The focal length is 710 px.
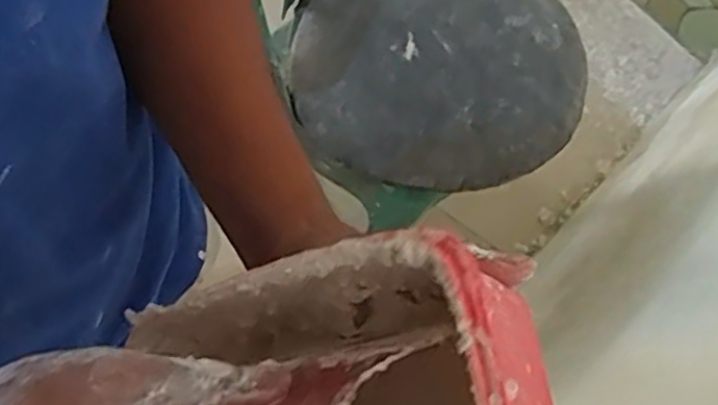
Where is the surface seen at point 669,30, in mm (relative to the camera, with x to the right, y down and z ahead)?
(731, -406, 1722)

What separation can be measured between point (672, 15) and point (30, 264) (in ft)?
5.602

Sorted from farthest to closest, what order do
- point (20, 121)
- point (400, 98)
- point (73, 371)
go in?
1. point (400, 98)
2. point (20, 121)
3. point (73, 371)

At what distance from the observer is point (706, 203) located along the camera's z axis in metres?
0.952

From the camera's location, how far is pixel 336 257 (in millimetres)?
243

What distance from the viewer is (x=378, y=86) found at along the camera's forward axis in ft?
3.134

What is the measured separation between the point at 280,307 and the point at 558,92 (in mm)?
770

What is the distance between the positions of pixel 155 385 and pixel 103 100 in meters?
0.144

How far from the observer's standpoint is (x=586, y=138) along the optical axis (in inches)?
64.60

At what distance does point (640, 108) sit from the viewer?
167.7 centimetres

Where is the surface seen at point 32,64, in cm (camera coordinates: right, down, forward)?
(-11.2, -4.8, 23.6)

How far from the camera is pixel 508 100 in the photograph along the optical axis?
3.133 ft

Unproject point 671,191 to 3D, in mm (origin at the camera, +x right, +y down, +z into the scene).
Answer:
(469, -18, 1104)

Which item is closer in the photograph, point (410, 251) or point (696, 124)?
point (410, 251)

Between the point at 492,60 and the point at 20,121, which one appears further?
the point at 492,60

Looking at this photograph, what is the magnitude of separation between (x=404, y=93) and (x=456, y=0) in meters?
0.156

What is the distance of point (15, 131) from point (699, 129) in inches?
45.23

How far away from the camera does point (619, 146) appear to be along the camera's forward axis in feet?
5.319

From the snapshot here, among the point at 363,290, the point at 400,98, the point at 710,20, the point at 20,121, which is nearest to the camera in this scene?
the point at 20,121

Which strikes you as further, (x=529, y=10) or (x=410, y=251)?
(x=529, y=10)

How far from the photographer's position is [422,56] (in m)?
0.951

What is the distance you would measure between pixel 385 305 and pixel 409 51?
0.703 meters

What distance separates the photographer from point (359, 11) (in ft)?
3.204
